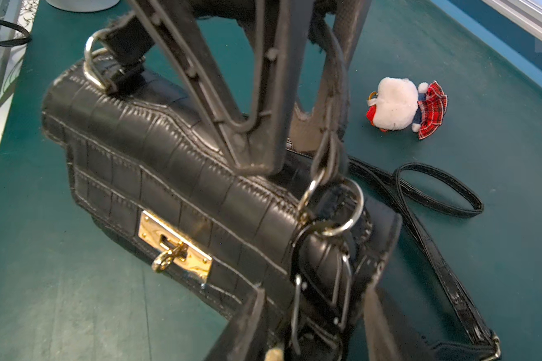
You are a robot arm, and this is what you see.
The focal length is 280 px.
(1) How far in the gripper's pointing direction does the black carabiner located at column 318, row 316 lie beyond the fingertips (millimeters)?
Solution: Approx. 10 millimeters.
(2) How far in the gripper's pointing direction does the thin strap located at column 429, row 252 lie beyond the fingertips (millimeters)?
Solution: Approx. 127 millimeters.
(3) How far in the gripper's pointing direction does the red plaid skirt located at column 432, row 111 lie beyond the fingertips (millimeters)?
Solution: Approx. 250 millimeters.
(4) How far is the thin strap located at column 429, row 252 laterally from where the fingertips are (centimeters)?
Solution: From here, 10.7 centimeters right.
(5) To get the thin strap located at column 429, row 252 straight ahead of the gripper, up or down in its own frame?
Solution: For pointing at the thin strap located at column 429, row 252, the required vertical shift in the gripper's frame is down.
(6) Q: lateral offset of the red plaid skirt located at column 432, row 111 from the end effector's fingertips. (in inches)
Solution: For the red plaid skirt located at column 432, row 111: 5.6 inches right.
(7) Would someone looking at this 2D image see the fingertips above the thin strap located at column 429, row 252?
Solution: No.
